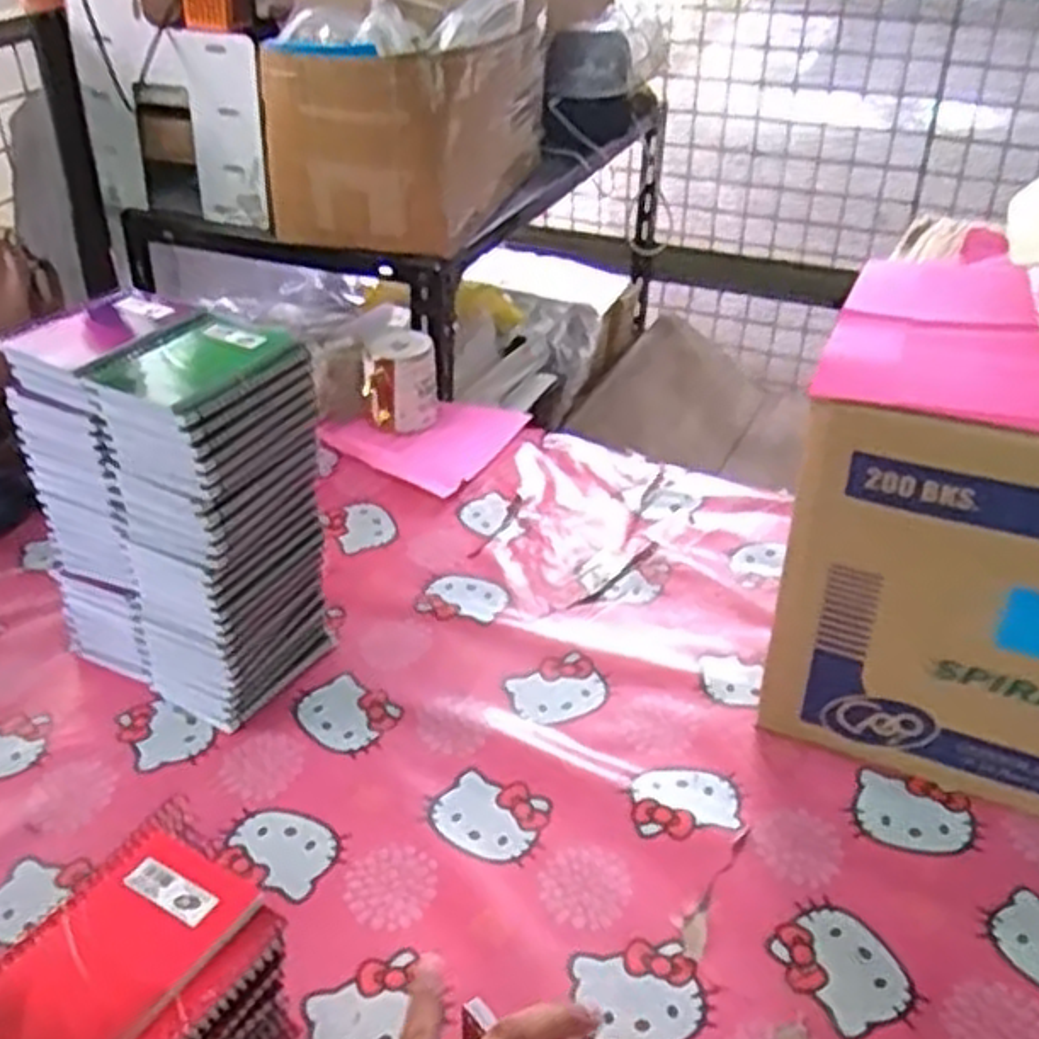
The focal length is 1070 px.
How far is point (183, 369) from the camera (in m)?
0.755
